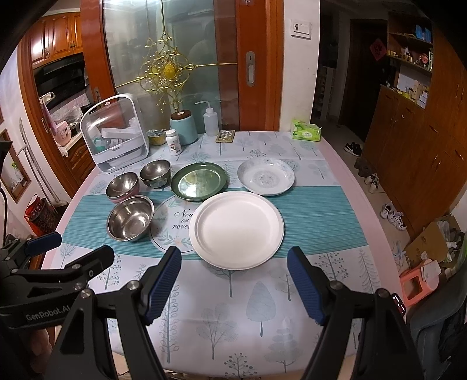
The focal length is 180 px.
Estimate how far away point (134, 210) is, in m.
0.457
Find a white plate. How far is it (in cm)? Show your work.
Position in the image: (237, 229)
Opposite edges: (188, 230), (284, 230)
Apparent span = 284 − 188 = 96 px
Actual span ≈ 22.4 cm
Distance from the camera = focal length × actual span / apparent span = 180 × 22.4 / 96 = 42.0 cm
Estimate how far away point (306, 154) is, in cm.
64.7
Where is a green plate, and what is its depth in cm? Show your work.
Position in the image: (198, 181)
Opposite edges: (174, 193), (223, 169)
Apparent span = √((223 − 174)² + (193 − 169)²) = 55 px
Actual span ≈ 17.0 cm
Distance from the camera = focal length × actual span / apparent span = 180 × 17.0 / 55 = 55.6 cm
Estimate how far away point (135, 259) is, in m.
0.377
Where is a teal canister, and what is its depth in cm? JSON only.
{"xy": [182, 122], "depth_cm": 63.9}
